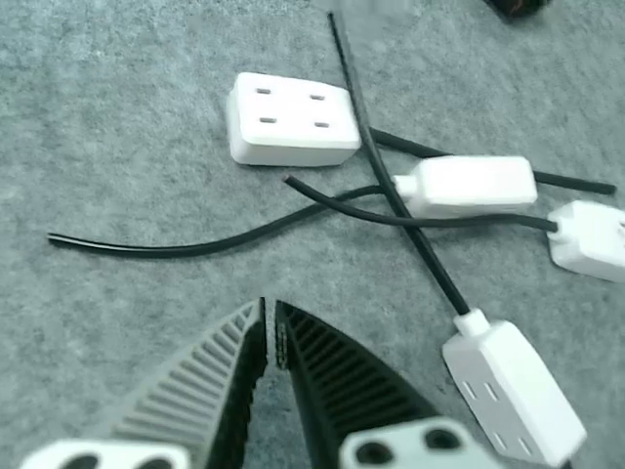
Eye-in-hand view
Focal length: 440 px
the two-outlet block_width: 32mm
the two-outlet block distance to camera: 160mm
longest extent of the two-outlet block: 50mm
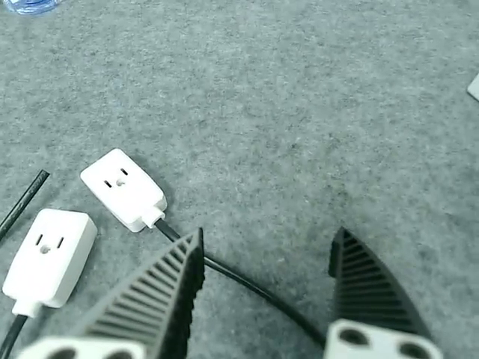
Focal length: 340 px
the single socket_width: 30mm
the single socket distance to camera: 200mm
